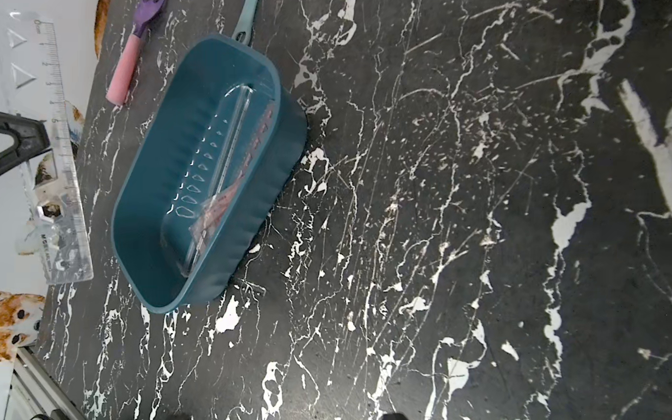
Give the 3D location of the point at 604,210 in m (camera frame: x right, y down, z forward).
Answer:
(0.155, 0.002, 0.223)

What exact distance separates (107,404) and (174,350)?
0.564 ft

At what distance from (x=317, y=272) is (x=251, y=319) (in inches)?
3.45

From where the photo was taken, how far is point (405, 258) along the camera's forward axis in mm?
268

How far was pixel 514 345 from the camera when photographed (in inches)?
8.89

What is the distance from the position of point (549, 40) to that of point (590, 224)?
0.389 feet

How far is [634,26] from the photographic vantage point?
0.24m

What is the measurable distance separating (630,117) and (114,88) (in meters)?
0.62

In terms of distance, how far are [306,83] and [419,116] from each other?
126 millimetres

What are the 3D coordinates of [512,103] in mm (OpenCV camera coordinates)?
(119, -67, 259)

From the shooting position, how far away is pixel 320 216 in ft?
1.02

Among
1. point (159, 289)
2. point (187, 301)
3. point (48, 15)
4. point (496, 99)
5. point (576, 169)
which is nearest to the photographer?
point (576, 169)

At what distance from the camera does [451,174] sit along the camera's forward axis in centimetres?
26.6

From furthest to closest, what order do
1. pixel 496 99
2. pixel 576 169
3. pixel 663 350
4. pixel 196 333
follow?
pixel 196 333
pixel 496 99
pixel 576 169
pixel 663 350

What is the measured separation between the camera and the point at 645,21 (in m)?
0.24

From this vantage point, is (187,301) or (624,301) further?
(187,301)

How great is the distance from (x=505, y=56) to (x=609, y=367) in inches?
7.75

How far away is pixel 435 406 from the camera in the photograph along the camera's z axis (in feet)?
0.78

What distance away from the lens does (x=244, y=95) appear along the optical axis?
0.38m

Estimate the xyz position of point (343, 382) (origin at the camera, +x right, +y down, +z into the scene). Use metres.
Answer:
(0.005, 0.133, 0.269)

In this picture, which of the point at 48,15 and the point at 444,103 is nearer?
the point at 444,103

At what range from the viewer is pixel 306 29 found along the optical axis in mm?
364

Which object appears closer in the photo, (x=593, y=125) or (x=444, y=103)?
(x=593, y=125)
